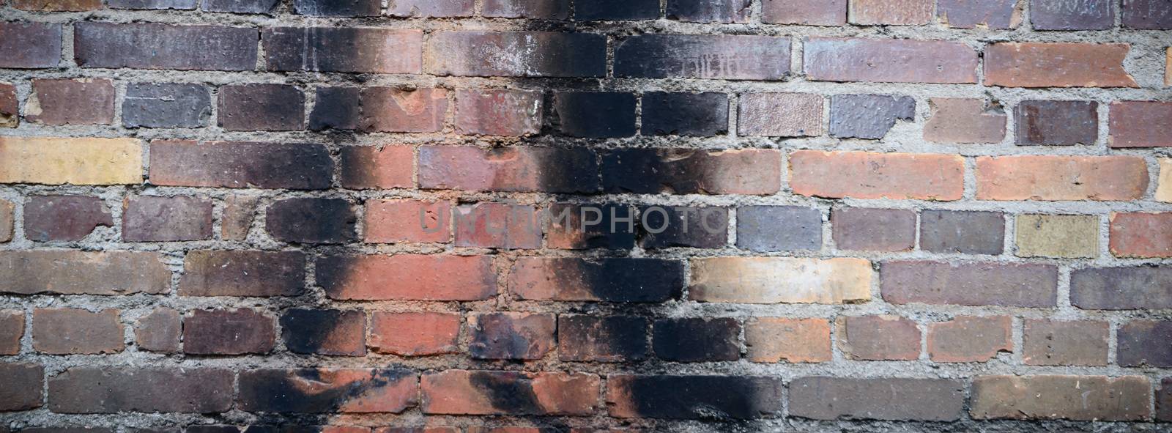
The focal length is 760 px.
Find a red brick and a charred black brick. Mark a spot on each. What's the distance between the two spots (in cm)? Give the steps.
Red brick: at (408, 278), depth ≈ 102.2 cm
Charred black brick: at (685, 113), depth ≈ 102.5 cm
Difference across the image ≈ 43.2 cm
Depth difference = 102.5 - 102.2 = 0.3 cm
Straight-line distance = √(difference across the image² + depth difference²) = √(43.2² + 0.3²) = 43.2 cm
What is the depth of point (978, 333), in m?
1.033
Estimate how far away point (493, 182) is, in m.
1.021
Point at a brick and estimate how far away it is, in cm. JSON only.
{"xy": [779, 280], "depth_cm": 103.0}
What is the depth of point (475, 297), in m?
1.027
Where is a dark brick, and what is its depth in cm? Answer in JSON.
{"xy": [141, 391], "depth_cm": 102.6}
